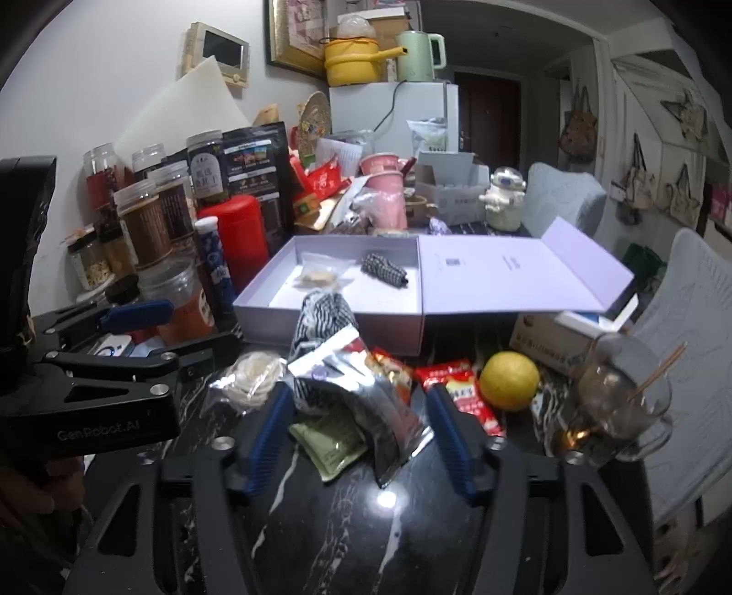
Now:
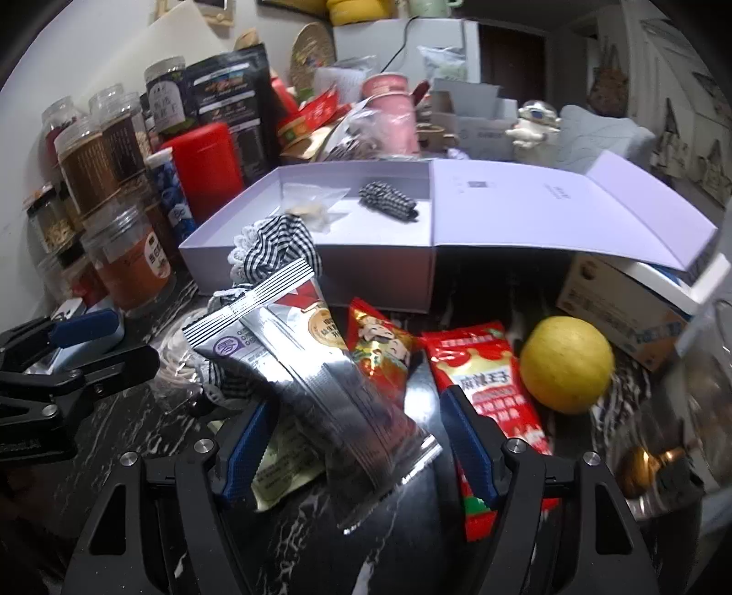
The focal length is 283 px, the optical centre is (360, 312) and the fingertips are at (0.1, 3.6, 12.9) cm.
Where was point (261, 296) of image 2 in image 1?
[332, 347]
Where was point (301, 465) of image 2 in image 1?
[350, 450]
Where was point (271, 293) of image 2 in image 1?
[337, 345]
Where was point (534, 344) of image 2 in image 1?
[486, 370]
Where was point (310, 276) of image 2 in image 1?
[357, 335]
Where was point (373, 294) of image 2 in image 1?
[382, 344]
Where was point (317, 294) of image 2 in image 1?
[364, 346]
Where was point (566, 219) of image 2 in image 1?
[513, 287]
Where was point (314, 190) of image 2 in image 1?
[327, 260]
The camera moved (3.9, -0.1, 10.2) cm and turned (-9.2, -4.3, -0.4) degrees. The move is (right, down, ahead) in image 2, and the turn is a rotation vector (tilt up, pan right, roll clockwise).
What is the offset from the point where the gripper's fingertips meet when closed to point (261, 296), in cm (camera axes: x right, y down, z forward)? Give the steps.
Match in image 1: (332, 347)
Lens distortion: small
Corrected for the turn = (332, 347) rotated by (9.2, 4.3, 0.4) degrees = (353, 301)
Parallax in x = 353 - 261 = 92 px
Pixels from centre = 353 - 360 = -7 px
Depth = (focal length * move right - pixels from centre * move ahead) / parallax = (283 * 3.9 - (-7) * 10.2) / 92 = (1103.7 - (-71.4)) / 92 = 1175.1 / 92 = 12.8 cm
Right of the camera ≈ -4.6 cm
Down from the camera ≈ -0.7 cm
Offset = (right, down, depth) - fingertips = (-4.6, -0.7, 12.8) - (0.1, 3.6, 12.9) = (-4.7, -4.3, -0.1) cm
Is that point where the fingertips would close? no
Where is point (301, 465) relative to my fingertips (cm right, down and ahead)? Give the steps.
Match in image 1: (350, 450)
Lens distortion: too large to triangulate
Depth by eye ≈ 12.6 cm
Right of the camera ≈ -3.0 cm
Down from the camera ≈ 7.8 cm
Offset = (right, down, depth) - fingertips = (-3.0, 7.8, 12.6) - (0.1, 3.6, 12.9) = (-3.1, 4.2, -0.3) cm
Is that point where the fingertips would close? no
